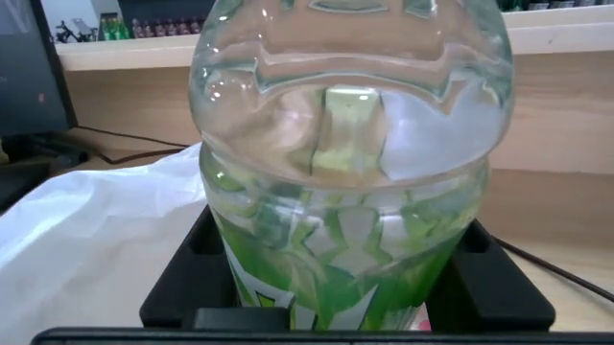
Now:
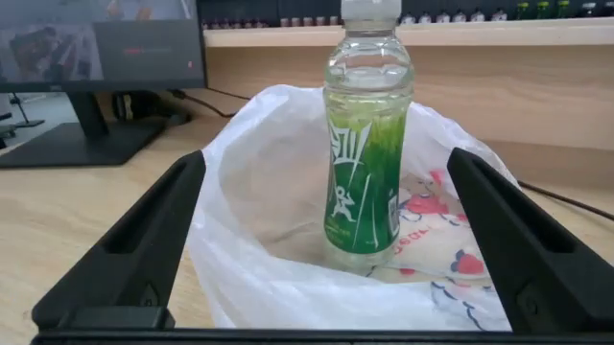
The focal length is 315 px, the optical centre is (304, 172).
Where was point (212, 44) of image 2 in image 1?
[74, 67]
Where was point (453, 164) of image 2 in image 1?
on the gripper
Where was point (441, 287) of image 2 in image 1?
out of view
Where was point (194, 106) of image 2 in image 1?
[92, 141]
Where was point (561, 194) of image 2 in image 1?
[568, 263]
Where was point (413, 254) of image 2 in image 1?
out of view
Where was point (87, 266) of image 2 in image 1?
on the gripper
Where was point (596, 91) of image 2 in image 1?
[594, 104]
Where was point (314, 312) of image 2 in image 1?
out of view
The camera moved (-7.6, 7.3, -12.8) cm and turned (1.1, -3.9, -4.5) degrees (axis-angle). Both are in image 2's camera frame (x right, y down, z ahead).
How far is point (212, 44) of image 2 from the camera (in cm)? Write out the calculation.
Match in image 1: (74, 67)
Lens distortion: small
With the camera's turn undone = (74, 67) rotated by (-1.1, 3.9, 4.5) degrees = (115, 62)
Parallax in x = 115 - 212 = -97 px
Pixels from centre = 115 - 304 = -189 px
Depth = (focal length * move right - pixels from centre * move ahead) / parallax = (315 * (-7.6) - (-189) * (-12.8)) / (-97) = (-2394 - 2419.2) / (-97) = -4813.2 / (-97) = 49.6 cm
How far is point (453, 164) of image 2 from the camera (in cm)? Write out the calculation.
Match in image 1: it moves with the camera, so can't triangulate
Depth by eye: about 12.1 cm
